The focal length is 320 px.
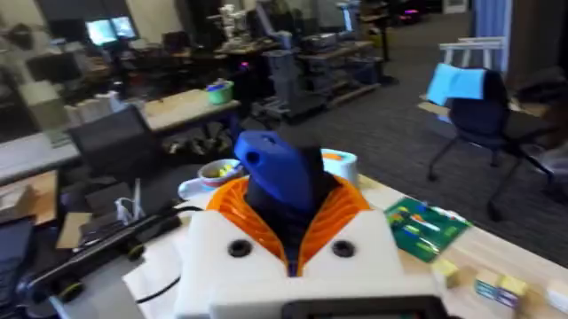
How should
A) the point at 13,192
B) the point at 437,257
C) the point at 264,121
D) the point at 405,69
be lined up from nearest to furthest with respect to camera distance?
the point at 437,257 → the point at 13,192 → the point at 264,121 → the point at 405,69

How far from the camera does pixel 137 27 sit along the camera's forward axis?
4.477 m

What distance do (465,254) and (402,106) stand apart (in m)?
2.918

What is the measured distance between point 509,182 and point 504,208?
0.270 meters

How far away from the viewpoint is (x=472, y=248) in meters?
0.627

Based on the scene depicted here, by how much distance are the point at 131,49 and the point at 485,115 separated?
14.229 ft

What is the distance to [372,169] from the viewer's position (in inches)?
91.72

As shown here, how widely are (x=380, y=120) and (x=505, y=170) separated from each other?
3.974 ft

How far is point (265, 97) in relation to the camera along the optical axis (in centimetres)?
384.3

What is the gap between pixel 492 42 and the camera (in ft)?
8.474

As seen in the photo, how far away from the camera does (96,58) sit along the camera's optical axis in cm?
411.8

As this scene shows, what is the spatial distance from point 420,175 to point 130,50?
4.073 meters

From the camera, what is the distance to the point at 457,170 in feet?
7.079

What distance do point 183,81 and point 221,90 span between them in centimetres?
237.2

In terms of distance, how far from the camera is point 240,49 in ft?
12.685

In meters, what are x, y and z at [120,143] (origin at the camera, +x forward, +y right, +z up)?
(1.522, -0.787, 0.052)

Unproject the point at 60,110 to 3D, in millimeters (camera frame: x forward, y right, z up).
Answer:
(1743, -1222, 242)

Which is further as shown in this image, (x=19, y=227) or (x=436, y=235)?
(x=19, y=227)

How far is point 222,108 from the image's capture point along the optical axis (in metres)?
2.053

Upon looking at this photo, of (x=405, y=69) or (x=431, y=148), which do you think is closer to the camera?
(x=431, y=148)

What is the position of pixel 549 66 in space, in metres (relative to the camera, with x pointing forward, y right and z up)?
(2.822, 2.280, 0.779)

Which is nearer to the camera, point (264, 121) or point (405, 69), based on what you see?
point (264, 121)

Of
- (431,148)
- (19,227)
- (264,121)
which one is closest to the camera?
(19,227)
